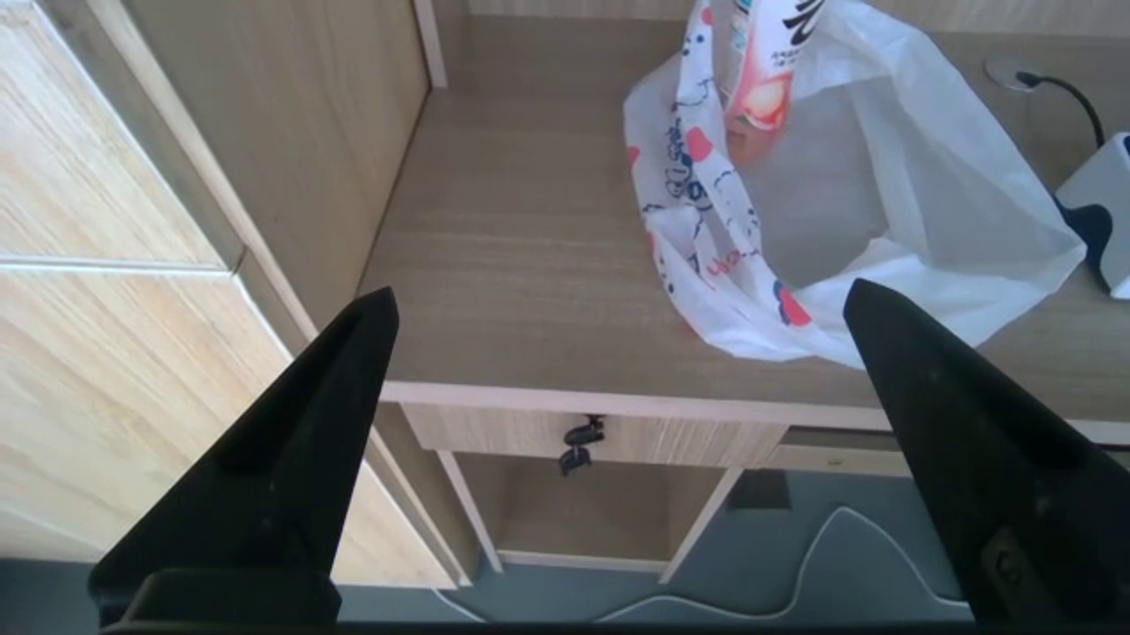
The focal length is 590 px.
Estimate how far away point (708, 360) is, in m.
0.383
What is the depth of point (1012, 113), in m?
0.557
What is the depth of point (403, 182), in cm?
47.4
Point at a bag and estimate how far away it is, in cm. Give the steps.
Pixel: (892, 196)
Opposite edges: (667, 291), (966, 84)
Span in the image = √((966 - 667)² + (291 - 84)²) = 364 px
Physical span ≈ 26.2 cm
Depth = focal length × physical span / span in the image = 590 × 26.2 / 364 = 42.5 cm
